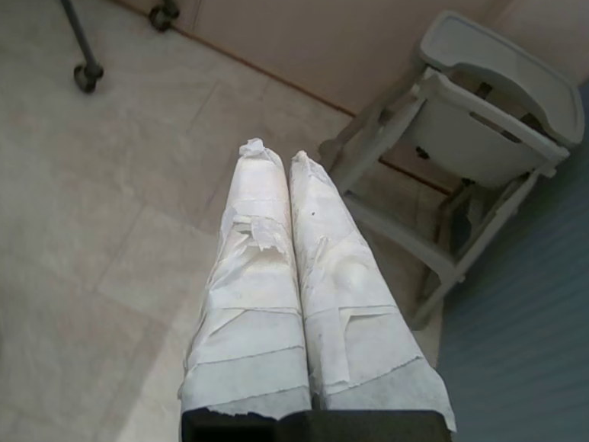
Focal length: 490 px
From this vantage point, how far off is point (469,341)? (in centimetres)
147.2 centimetres
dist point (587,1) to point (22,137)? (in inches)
65.6 inches
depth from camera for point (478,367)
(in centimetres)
138.4 centimetres
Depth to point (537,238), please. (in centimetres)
141.0 centimetres
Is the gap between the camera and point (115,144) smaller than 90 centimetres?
no
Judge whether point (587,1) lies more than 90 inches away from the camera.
no
